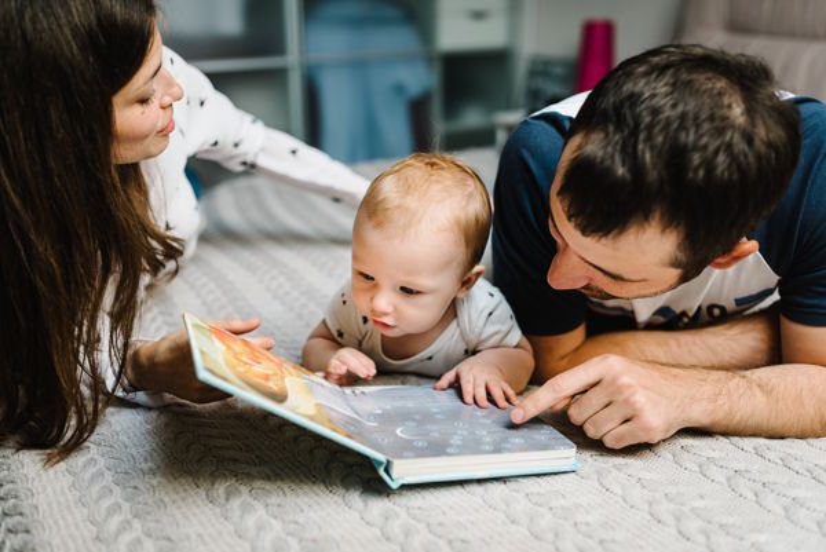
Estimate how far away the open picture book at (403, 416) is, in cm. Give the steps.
Endpoints: (192, 357), (577, 469)
Physical size ≈ 40.4 cm
Size in pixels = √((577 - 192)² + (469 - 357)²) = 401 px
Focal length ≈ 800 px
Distance = focal length · physical size / size in pixels = 800 · 40.4 / 401 = 80.6 cm
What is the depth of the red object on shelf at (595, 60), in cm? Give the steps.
Endpoints: (595, 18), (589, 90)
Physical size ≈ 26.3 cm
Size in pixels = √((595 - 589)² + (90 - 18)²) = 72 px
Distance = focal length · physical size / size in pixels = 800 · 26.3 / 72 = 292.2 cm
